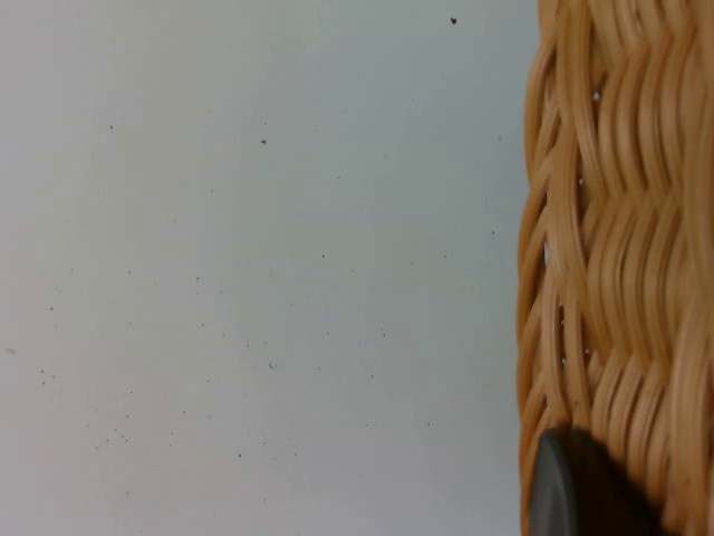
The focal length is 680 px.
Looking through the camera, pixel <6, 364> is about 22 centimetres away.
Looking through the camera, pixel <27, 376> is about 22 centimetres away.
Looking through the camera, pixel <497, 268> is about 28 centimetres away.
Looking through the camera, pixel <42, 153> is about 22 centimetres away.
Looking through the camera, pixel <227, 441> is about 25 centimetres away.
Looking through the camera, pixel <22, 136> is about 22 centimetres away.
